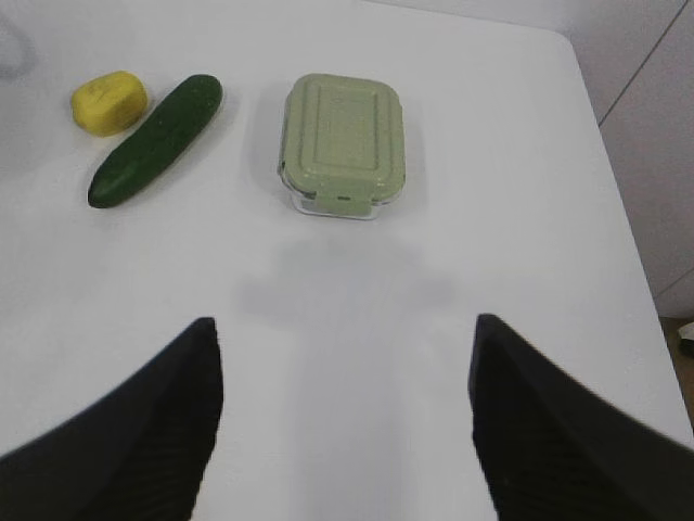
### Find the distance between the spot at pixel (80,401) and the camera.
a) 375 mm
b) 184 mm
a)

### depth check: the lemon @ (110,103) vs the spot at pixel (183,430), which is farther
a) the spot at pixel (183,430)
b) the lemon @ (110,103)
b)

### which one is more distant the spot at pixel (554,232) or the spot at pixel (621,424)
a) the spot at pixel (621,424)
b) the spot at pixel (554,232)
b)

### Going by depth from the camera, is the spot at pixel (291,190) the nearer one relative to the spot at pixel (548,426)?
a) Yes
b) No
b)

### the depth at the spot at pixel (550,151)?
a) 350 mm
b) 567 mm
b)

### From the spot at pixel (621,424), how far is the spot at pixel (548,426)? Roughly is fine.
10 mm

